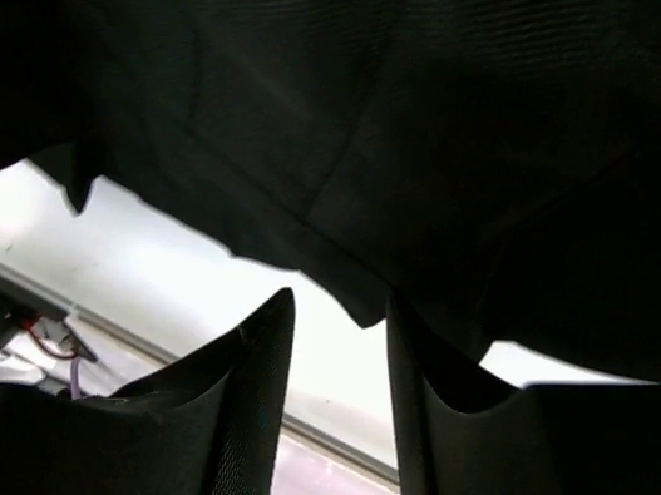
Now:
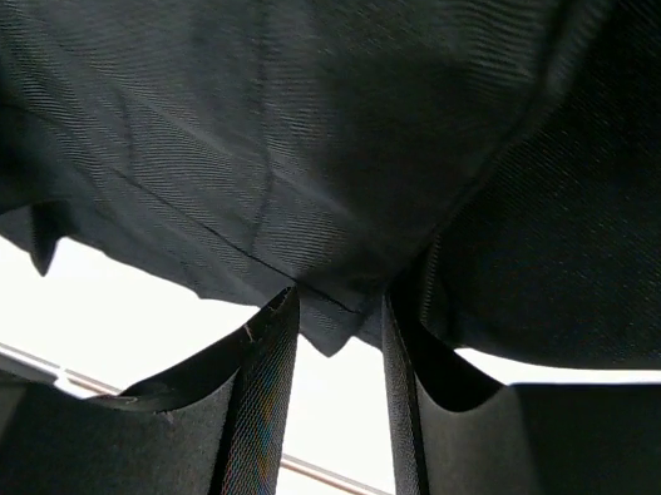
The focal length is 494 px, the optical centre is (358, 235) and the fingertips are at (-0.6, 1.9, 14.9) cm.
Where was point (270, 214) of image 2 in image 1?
[334, 184]
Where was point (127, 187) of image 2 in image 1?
[181, 135]
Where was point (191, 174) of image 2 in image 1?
[256, 133]
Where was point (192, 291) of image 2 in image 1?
[226, 248]
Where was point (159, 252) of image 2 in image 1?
[199, 204]
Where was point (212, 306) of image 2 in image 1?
[247, 265]
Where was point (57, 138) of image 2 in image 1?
[114, 75]
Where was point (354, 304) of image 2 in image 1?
[402, 284]
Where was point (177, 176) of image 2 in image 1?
[240, 132]
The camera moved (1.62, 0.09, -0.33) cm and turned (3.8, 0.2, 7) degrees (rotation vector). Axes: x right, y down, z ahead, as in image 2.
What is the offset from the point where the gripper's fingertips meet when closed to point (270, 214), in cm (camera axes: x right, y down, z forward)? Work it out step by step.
Same point in image 1: (334, 184)
Lens distortion: small
Without the rotation = (334, 184) rotated by (-3.8, -0.2, -7) degrees = (328, 220)
Parallax in x = 328 - 270 = 58 px
Pixels from centre = 328 - 358 = -30 px
Depth = (focal length * move right - pixels from centre * move ahead) / parallax = (494 * 1.62 - (-30) * (-0.33)) / 58 = (800.28 - 9.9) / 58 = 790.38 / 58 = 13.6 cm
Right of the camera = (x - centre x) * depth / focal length = (270 - 358) * 13.6 / 494 = -2.4 cm
Down from the camera = (y - centre y) * depth / focal length = (214 - 235) * 13.6 / 494 = -0.6 cm
From the fingertips = (right, down, depth) - fingertips = (-2.4, -0.6, 13.6) - (-0.6, 1.9, 14.9) = (-1.8, -2.5, -1.3) cm
Between the fingers? no
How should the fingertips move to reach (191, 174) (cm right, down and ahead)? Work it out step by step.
Same point in image 1: (256, 133)
Lens distortion: small
Without the rotation = (256, 133) rotated by (-3.8, -0.2, -7) degrees = (246, 180)
Parallax in x = 246 - 191 = 55 px
Pixels from centre = 246 - 358 = -112 px
Depth = (focal length * move right - pixels from centre * move ahead) / parallax = (494 * 1.62 - (-112) * (-0.33)) / 55 = (800.28 - 36.96) / 55 = 763.32 / 55 = 13.9 cm
Right of the camera = (x - centre x) * depth / focal length = (191 - 358) * 13.9 / 494 = -4.7 cm
Down from the camera = (y - centre y) * depth / focal length = (174 - 235) * 13.9 / 494 = -1.7 cm
From the fingertips = (right, down, depth) - fingertips = (-4.7, -1.7, 13.9) - (-0.6, 1.9, 14.9) = (-4.1, -3.6, -1.0) cm
Between the fingers? no
